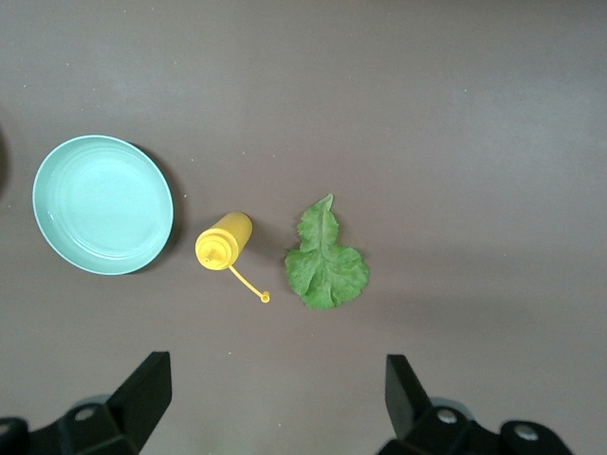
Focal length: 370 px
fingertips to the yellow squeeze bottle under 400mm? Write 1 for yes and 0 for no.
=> 1
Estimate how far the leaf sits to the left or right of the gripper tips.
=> 46mm to the right
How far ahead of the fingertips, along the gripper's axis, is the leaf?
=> 373mm
